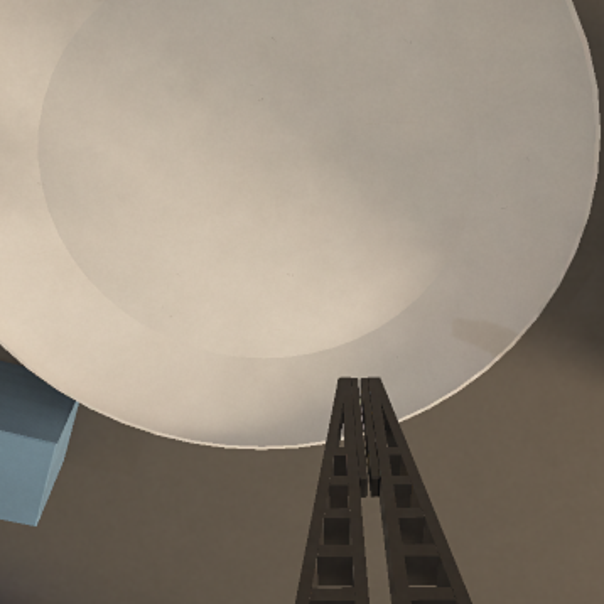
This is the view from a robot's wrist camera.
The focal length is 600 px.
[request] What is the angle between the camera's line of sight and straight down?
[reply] ~34 deg.
